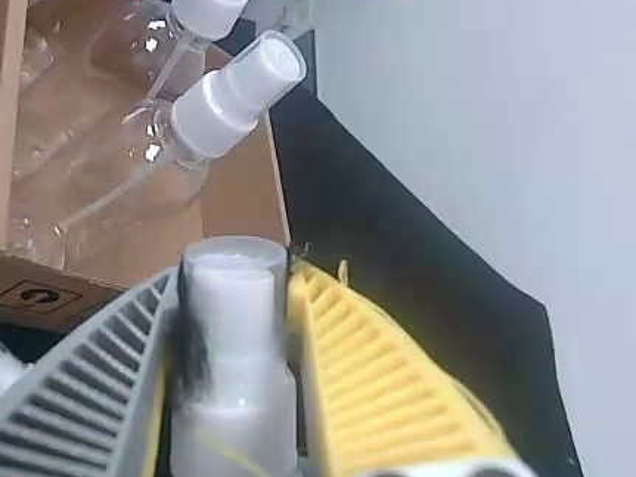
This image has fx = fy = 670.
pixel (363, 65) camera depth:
134 centimetres
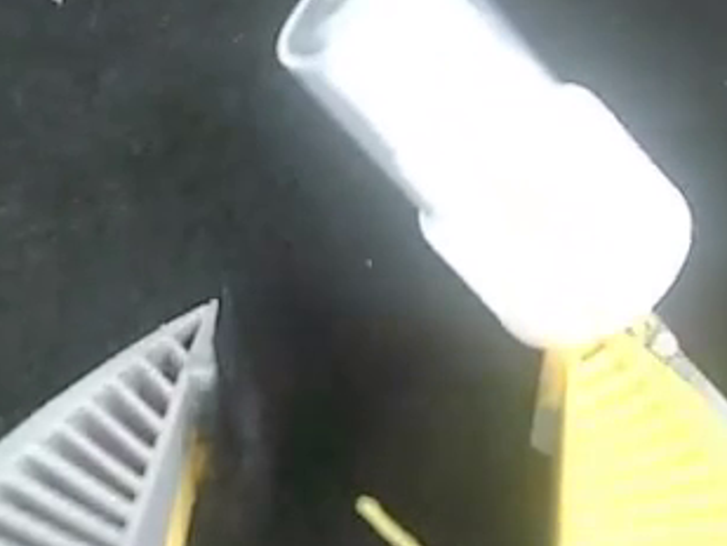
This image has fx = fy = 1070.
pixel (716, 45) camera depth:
15 centimetres
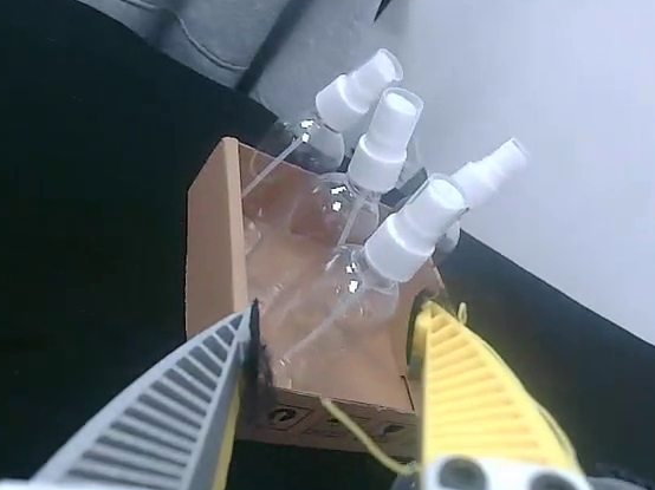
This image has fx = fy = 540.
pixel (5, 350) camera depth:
21 centimetres
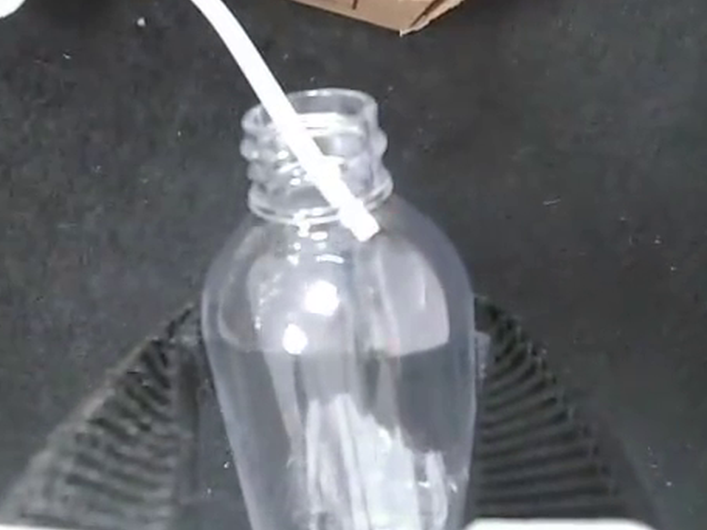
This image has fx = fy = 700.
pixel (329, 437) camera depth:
11 centimetres
